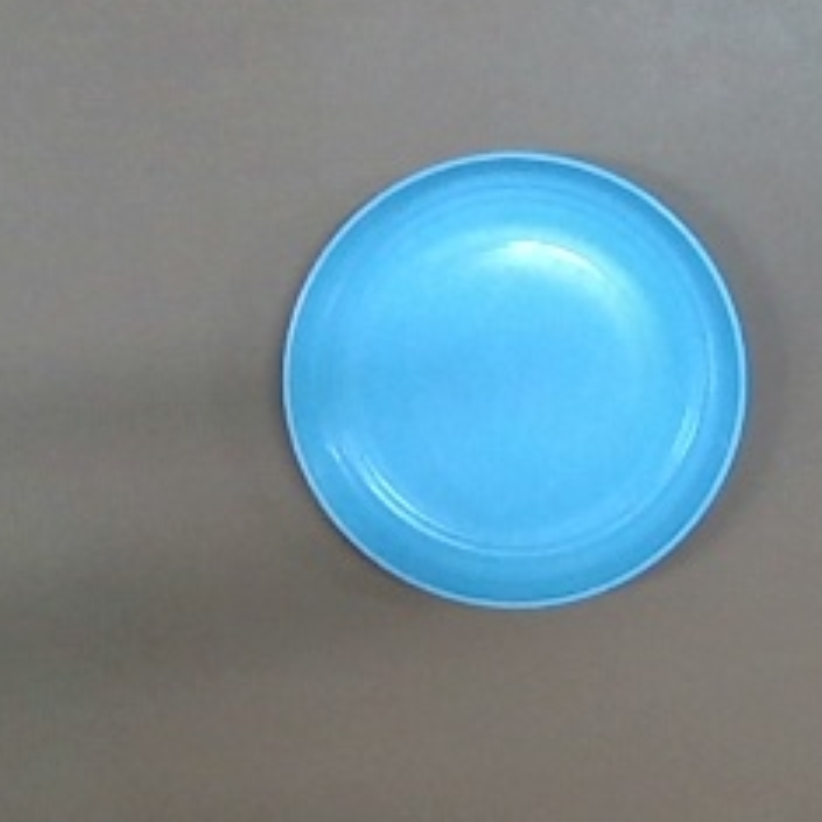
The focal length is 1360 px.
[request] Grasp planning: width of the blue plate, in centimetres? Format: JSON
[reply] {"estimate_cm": 19.8}
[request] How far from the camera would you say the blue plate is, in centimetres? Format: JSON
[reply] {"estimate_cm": 59.4}
